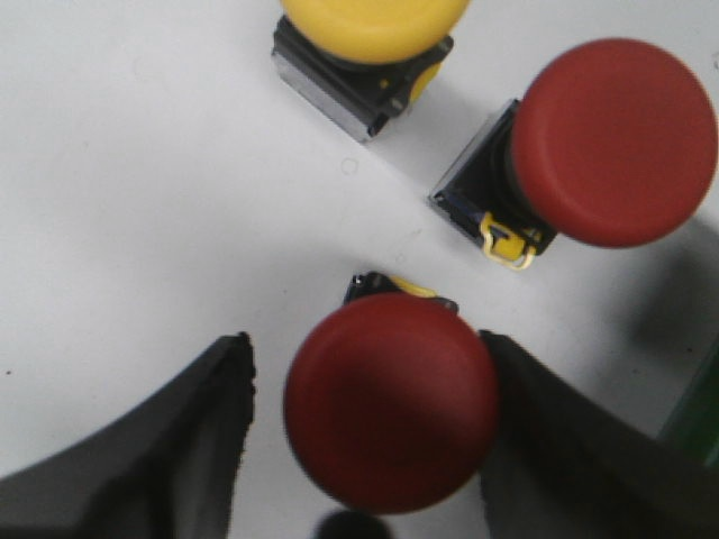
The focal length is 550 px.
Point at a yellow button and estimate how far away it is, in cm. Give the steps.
Pixel: (357, 30)
Edge pixels: (300, 32), (448, 32)
Size in pixels = 448 - 300 = 148 px
Real size: about 2.7 cm
Depth = focal length * real size / size in pixels = 550 * 2.7 / 148 = 10.0 cm
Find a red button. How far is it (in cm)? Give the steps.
Pixel: (615, 129)
Edge pixels: (574, 237), (658, 48)
Size in pixels = sqrt((658 - 574)^2 + (237 - 48)^2) = 207 px
Real size: about 3.8 cm
Depth = focal length * real size / size in pixels = 550 * 3.8 / 207 = 10.1 cm
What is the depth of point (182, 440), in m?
0.080
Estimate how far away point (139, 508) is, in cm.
6.5
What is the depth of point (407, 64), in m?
0.134
